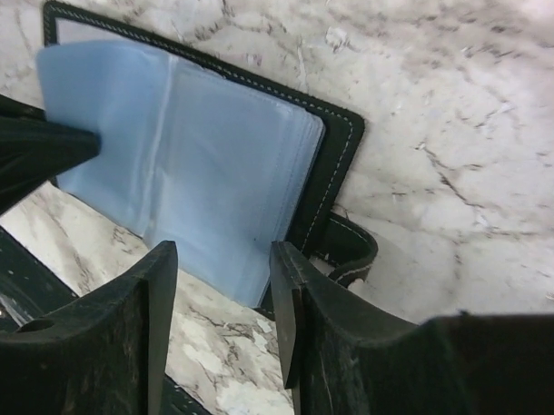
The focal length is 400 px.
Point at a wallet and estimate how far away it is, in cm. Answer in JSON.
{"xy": [216, 172], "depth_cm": 17.0}
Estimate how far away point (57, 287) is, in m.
0.276
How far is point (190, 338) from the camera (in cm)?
22.5
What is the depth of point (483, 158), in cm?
12.9
